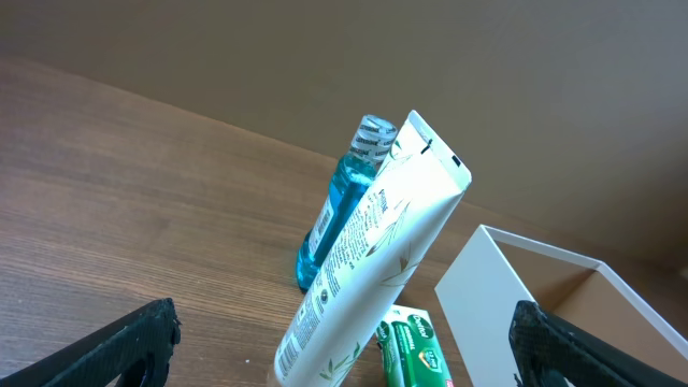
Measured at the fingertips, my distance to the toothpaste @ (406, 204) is 0.067 meters.
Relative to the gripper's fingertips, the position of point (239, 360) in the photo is lower.
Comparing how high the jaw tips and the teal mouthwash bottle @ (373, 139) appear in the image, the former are lower.
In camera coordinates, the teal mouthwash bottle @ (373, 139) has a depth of 0.285 meters.
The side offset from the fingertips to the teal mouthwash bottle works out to 0.024 meters right.
